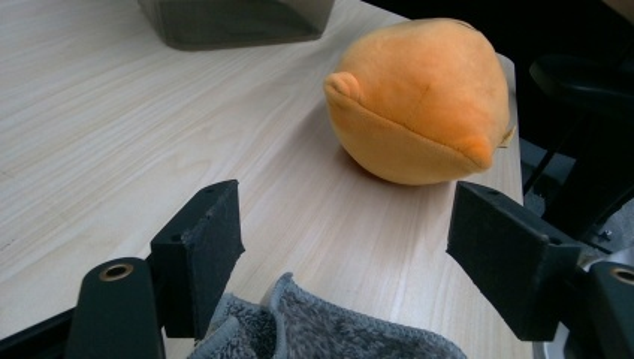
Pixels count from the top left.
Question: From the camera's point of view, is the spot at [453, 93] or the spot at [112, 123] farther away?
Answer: the spot at [112, 123]

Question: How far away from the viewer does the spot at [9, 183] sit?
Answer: roughly 7 inches

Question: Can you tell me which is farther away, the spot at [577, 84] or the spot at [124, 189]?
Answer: the spot at [577, 84]

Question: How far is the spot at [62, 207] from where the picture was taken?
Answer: roughly 7 inches

